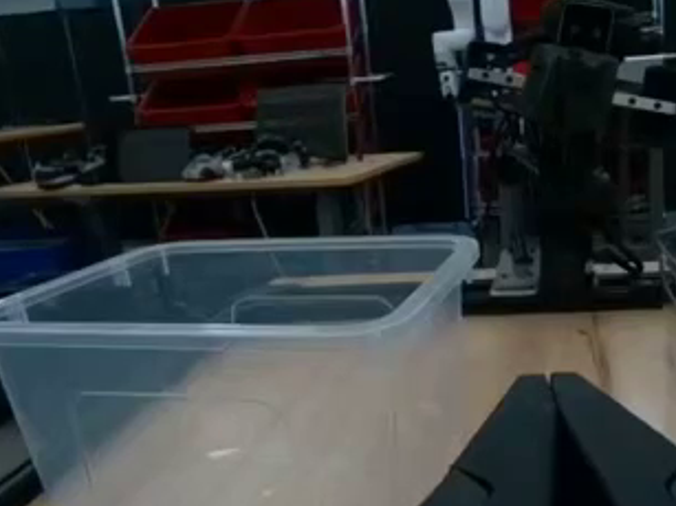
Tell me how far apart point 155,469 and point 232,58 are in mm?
3412

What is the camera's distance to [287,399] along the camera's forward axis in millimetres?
350

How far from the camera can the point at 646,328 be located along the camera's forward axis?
25.63 inches

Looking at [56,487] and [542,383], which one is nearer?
[542,383]

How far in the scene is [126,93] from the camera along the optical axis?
3.99 metres

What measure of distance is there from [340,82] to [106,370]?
128.47 inches

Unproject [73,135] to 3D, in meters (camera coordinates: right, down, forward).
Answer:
(-1.231, -0.557, 3.716)

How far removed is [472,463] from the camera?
2.86 inches

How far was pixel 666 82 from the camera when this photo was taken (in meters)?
0.55

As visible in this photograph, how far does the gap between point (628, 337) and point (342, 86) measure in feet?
9.21

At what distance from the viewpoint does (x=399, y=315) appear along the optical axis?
1.072ft

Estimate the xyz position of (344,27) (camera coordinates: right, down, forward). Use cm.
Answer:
(4.6, -108.6, 353.8)

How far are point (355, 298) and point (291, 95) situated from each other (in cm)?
296.6

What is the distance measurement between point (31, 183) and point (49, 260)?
0.41 metres

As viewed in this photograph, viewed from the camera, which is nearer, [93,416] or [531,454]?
[531,454]

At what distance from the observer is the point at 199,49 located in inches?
146.04

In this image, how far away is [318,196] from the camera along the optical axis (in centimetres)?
293.1

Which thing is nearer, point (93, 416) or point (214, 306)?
point (93, 416)

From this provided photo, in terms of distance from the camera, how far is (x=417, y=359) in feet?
1.18

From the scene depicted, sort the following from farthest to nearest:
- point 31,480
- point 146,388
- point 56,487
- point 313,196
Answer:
point 313,196
point 31,480
point 56,487
point 146,388

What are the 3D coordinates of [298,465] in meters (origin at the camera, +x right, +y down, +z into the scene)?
(-0.019, 0.108, 0.368)

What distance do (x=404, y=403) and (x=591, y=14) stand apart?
15.91 inches

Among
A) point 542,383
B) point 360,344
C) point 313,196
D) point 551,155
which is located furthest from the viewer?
point 313,196
